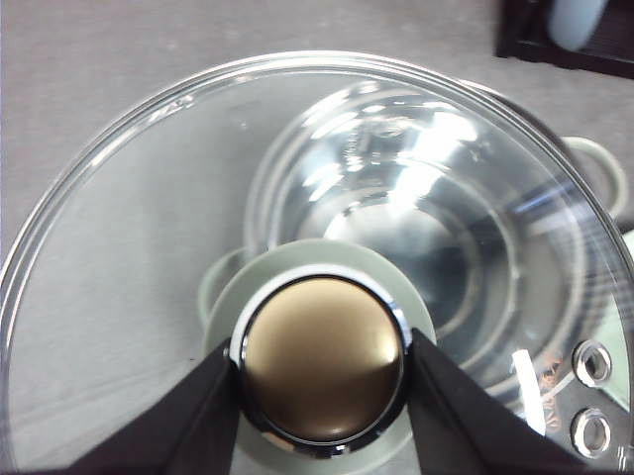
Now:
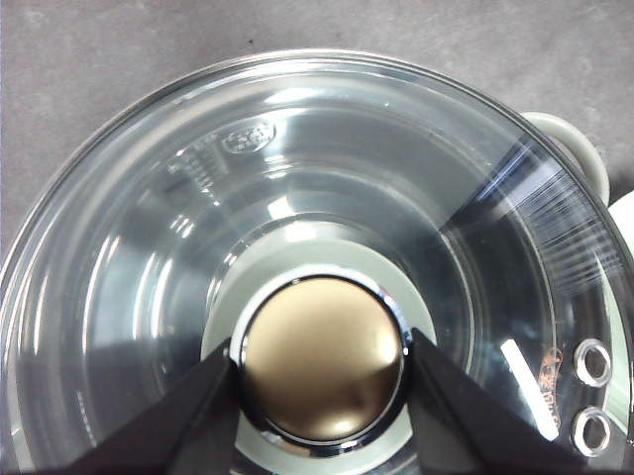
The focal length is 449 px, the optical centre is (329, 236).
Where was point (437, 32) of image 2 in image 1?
[511, 96]
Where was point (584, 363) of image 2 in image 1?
moved
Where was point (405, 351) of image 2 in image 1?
moved
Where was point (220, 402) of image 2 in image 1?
on the gripper
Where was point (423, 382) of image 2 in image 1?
on the gripper
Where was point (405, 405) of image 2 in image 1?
on the gripper
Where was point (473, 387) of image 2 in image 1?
on the gripper
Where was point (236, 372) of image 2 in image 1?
on the gripper
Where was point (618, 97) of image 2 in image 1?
out of view
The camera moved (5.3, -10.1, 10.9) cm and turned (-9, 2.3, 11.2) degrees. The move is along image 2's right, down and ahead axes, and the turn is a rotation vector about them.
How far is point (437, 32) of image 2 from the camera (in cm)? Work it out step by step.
Match in image 1: (511, 96)
Lens distortion: small
With the camera's turn undone = (511, 96) rotated by (9, -2.3, -11.2) degrees = (463, -17)
Shift in y = -17 - 32 = -49 px
Pixels from centre = -17 - 236 = -253 px
Depth = (focal length × move down - pixels from centre × move ahead) / shift = (449 × (-10.1) - (-253) × 10.9) / (-49) = (-4534.9 - (-2757.7)) / (-49) = -1777.2 / (-49) = 36.3 cm
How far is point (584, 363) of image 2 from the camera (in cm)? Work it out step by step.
Match in image 1: it moved, so can't triangulate
Depth ≈ 18.0 cm
